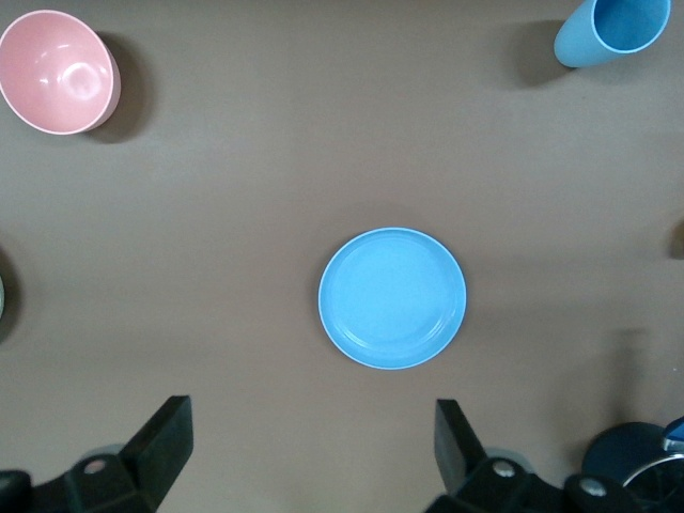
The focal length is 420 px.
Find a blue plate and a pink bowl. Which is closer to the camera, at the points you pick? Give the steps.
Blue plate: at (392, 285), depth ≈ 56.9 cm
Pink bowl: at (60, 80), depth ≈ 51.3 cm
Depths: 51.3 < 56.9
Answer: pink bowl
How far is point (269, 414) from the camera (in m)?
0.611
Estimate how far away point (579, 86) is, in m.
0.520
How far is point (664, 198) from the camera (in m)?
0.545
